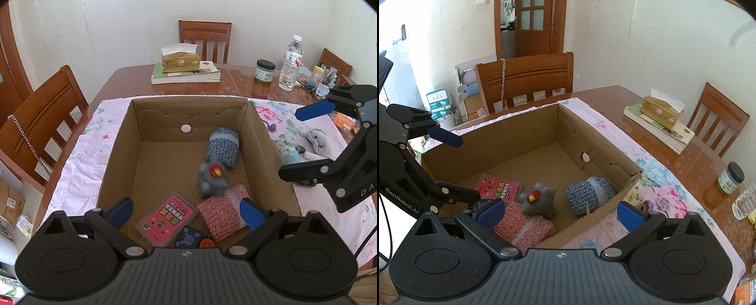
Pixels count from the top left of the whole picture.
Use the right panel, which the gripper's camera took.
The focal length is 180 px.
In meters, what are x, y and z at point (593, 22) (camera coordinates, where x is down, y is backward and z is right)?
(-1.386, -1.329, 0.321)

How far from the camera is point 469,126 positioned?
1.494 feet

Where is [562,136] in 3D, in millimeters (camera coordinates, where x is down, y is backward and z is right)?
(-53, -386, 2)

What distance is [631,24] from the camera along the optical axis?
1.040 metres

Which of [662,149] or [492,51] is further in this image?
[492,51]

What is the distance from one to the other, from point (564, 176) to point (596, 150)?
0.285 ft

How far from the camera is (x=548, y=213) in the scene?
0.916 feet

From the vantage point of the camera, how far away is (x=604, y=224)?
289 millimetres

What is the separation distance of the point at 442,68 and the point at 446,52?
0.545 feet

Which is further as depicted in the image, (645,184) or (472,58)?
(472,58)

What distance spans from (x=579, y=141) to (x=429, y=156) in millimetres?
282

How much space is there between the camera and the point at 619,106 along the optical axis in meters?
0.587

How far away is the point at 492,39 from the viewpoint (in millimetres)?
1297

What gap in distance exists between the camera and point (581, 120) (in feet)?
1.030

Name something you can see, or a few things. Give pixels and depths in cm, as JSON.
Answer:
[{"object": "pink knitted roll", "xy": [522, 227], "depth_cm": 24.0}, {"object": "grey plush toy", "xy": [539, 199], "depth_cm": 23.9}, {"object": "blue knitted roll", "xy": [589, 196], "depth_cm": 28.5}, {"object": "cardboard box", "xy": [520, 126], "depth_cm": 32.5}]

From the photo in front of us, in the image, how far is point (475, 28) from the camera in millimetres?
1124

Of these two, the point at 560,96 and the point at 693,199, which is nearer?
the point at 693,199

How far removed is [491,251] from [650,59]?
1.515m
